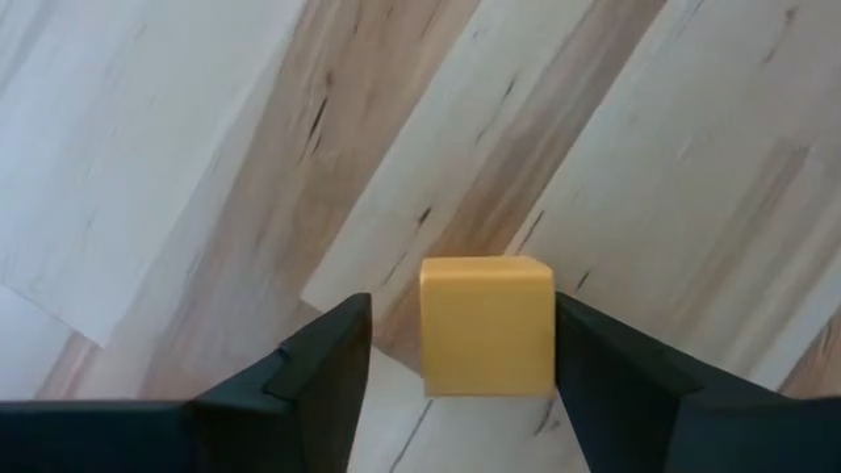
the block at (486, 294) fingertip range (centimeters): 1.4
